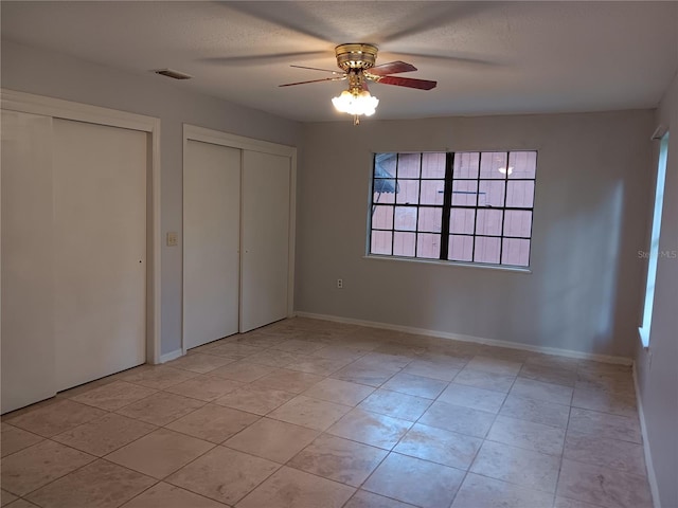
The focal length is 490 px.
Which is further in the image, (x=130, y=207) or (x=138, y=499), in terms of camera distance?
(x=130, y=207)

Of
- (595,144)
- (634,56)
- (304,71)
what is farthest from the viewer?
(595,144)

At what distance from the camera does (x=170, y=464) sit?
9.07ft

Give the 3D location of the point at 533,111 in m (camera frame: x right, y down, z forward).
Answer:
(1.92, -1.41, 4.87)

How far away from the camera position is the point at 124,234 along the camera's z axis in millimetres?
4035

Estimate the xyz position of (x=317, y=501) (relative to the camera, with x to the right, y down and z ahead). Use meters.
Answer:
(-0.11, 1.24, 2.46)

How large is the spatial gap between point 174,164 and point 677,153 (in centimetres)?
373

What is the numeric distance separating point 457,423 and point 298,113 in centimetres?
363

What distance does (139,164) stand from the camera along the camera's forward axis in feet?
13.5

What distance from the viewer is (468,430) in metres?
3.29

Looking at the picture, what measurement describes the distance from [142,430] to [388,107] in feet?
11.8

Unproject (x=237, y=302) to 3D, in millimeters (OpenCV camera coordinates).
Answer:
(-1107, 527, 5395)

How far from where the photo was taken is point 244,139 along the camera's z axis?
201 inches

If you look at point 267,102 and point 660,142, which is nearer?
point 660,142

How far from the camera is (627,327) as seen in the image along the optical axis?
186 inches

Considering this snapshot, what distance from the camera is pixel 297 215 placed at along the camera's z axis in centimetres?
623

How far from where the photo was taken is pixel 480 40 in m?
2.82

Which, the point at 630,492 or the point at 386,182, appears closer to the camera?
the point at 630,492

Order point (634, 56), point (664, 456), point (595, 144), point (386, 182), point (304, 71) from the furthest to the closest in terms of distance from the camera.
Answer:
point (386, 182), point (595, 144), point (304, 71), point (634, 56), point (664, 456)

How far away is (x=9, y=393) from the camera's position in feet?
10.7

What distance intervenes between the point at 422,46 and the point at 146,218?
2659 mm

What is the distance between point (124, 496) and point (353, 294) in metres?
3.88

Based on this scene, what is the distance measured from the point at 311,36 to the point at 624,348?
4113 millimetres
